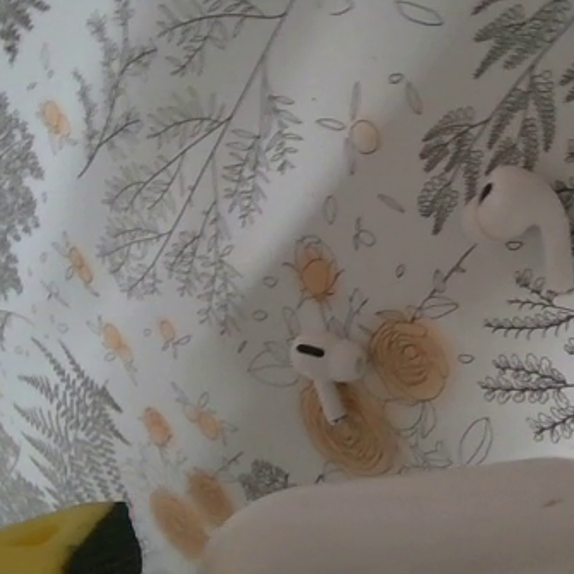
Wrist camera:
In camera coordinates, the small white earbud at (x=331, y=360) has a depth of 0.199 metres.
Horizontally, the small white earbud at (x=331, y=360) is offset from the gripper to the left.
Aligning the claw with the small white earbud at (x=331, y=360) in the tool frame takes 0.017 metres to the left and 0.035 metres down.
